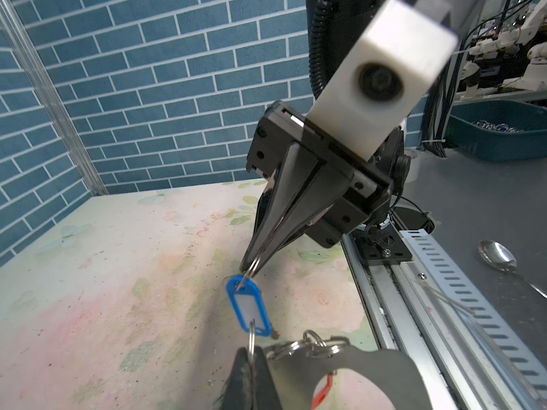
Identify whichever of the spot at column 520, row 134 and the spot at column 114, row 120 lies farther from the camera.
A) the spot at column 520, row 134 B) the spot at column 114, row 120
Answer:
B) the spot at column 114, row 120
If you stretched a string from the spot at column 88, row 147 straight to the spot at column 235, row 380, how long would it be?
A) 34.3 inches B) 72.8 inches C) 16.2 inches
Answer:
A) 34.3 inches
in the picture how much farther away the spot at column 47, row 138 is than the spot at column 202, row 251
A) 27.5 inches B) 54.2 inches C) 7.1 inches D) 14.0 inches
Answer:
C) 7.1 inches
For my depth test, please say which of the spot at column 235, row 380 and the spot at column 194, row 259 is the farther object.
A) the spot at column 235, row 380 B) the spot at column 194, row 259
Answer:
B) the spot at column 194, row 259
